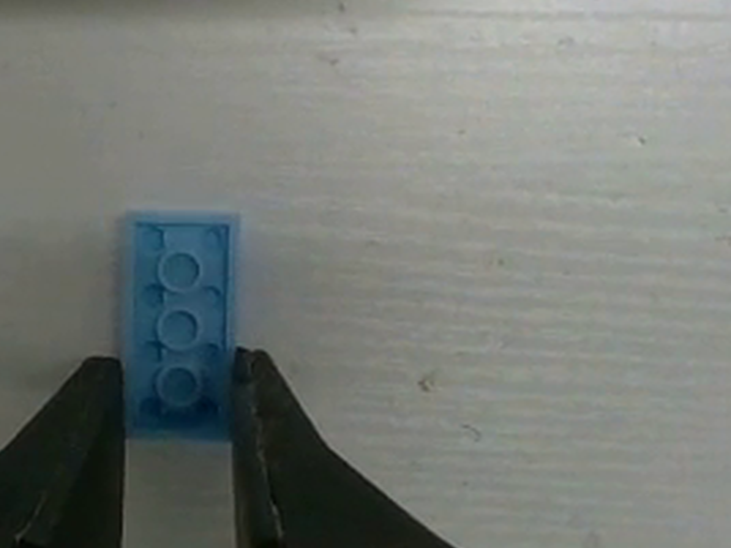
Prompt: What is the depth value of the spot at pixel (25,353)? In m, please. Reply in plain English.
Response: The camera is separated from the spot at pixel (25,353) by 0.149 meters.

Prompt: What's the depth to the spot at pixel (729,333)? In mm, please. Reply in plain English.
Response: The spot at pixel (729,333) is at a depth of 160 millimeters.

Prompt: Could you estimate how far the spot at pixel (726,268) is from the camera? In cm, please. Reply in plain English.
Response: Measured from the camera, the spot at pixel (726,268) is 15.8 centimeters away.

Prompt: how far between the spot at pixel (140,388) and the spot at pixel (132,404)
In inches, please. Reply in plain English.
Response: Between the spot at pixel (140,388) and the spot at pixel (132,404), the distance is 0.1 inches.

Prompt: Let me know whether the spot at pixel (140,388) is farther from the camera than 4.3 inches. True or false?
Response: True.

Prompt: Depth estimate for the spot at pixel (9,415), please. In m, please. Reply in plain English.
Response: Seen from the camera, the spot at pixel (9,415) lies at a depth of 0.150 meters.

